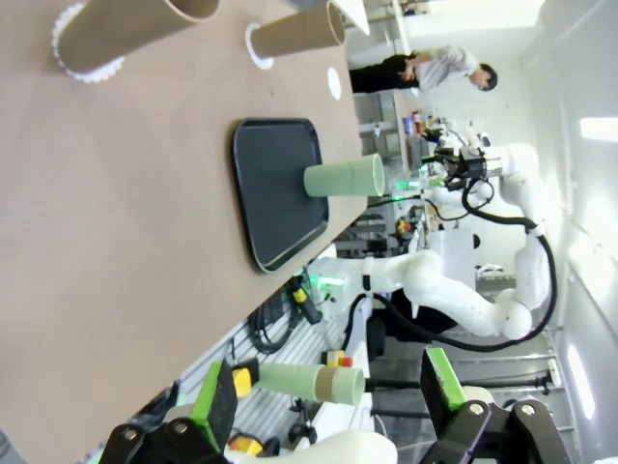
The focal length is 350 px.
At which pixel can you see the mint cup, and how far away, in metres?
[344,178], 0.699 metres

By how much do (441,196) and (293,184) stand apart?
192.9cm

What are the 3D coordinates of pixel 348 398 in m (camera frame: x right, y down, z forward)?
(0.087, 0.350, 0.714)

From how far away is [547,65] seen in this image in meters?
3.325

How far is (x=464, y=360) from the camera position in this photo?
377.0 cm

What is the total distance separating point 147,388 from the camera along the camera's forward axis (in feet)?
1.166

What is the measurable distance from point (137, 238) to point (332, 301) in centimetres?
84.6

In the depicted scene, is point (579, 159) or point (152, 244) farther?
point (579, 159)

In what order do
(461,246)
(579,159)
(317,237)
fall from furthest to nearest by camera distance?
1. (579,159)
2. (461,246)
3. (317,237)

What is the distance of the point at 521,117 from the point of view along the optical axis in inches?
166.24

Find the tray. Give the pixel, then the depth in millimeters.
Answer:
(275,193), 645 millimeters

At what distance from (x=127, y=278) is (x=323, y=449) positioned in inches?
12.31

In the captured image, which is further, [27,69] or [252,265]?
[252,265]

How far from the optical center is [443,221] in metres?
2.700

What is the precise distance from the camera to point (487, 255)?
4914 mm

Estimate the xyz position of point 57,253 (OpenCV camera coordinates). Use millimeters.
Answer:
(-234, 14, 271)

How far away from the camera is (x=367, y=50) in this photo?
11.927 feet

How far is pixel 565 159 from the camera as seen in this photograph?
3329mm

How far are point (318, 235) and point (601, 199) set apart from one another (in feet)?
11.221
